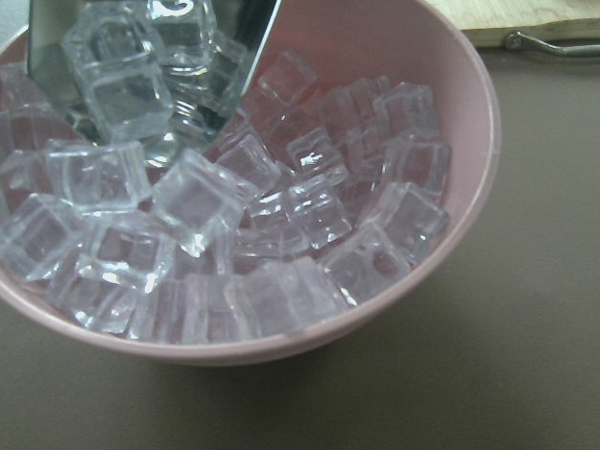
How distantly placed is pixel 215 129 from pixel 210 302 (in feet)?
0.28

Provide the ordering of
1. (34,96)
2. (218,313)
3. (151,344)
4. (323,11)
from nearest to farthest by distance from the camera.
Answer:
(151,344) < (218,313) < (34,96) < (323,11)

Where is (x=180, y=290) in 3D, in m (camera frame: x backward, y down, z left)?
(-0.148, 0.022, 0.039)

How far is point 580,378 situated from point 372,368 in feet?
0.32

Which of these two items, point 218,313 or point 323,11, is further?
point 323,11

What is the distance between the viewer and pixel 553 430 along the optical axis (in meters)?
0.20

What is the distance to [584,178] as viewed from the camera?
26.8cm

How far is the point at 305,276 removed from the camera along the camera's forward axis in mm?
143

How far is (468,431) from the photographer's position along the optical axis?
197 mm

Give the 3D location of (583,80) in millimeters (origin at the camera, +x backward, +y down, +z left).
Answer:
(-312, -102, -198)

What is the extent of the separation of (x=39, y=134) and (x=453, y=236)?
16.5 cm

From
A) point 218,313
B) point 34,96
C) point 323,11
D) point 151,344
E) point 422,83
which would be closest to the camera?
point 151,344

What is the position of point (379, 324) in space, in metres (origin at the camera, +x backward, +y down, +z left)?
(-0.223, 0.050, -0.040)

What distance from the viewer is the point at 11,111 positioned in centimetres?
17.9

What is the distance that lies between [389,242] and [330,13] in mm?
137

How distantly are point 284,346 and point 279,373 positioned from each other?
0.10 meters

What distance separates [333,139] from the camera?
9.12 inches

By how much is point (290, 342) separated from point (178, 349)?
2.9 cm

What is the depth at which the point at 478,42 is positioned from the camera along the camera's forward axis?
32.5 cm

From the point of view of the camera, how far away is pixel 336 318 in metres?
0.12

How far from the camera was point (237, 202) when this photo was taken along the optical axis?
0.614 feet

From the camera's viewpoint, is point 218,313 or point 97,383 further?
point 97,383

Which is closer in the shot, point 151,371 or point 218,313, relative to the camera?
point 218,313
